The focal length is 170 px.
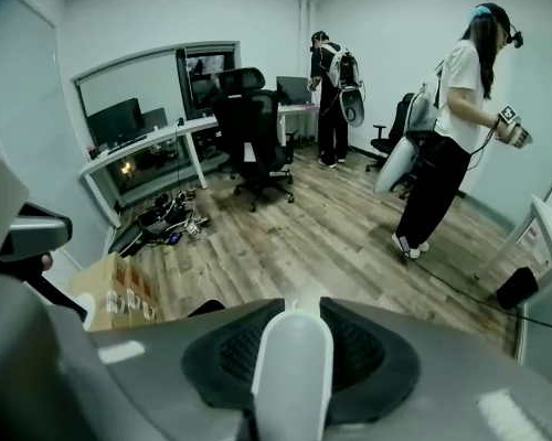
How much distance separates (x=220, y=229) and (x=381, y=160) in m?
2.552

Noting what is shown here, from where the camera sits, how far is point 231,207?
1695 mm

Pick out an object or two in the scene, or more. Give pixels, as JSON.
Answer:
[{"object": "handle", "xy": [293, 374]}]

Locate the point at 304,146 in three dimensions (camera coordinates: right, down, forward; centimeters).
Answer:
(51.9, -144.7, 303.2)

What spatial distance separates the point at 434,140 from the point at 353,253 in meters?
0.896

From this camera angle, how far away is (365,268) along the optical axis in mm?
1019

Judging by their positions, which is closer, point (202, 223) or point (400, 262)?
point (400, 262)

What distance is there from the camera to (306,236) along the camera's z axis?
1.306 m

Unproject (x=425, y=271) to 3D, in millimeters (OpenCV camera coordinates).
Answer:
(1074, 386, 903)

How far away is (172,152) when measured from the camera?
9.127 ft

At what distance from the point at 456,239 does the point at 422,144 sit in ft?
3.723

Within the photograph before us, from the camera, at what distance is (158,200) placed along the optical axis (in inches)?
74.69

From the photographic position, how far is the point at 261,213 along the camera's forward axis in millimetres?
1583

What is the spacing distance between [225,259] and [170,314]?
526 millimetres

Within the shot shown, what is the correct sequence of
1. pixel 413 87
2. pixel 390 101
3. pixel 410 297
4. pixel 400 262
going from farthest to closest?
pixel 390 101 > pixel 413 87 > pixel 400 262 > pixel 410 297

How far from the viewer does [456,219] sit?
1.208m

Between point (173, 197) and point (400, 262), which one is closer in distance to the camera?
point (400, 262)

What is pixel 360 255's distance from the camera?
3.631ft
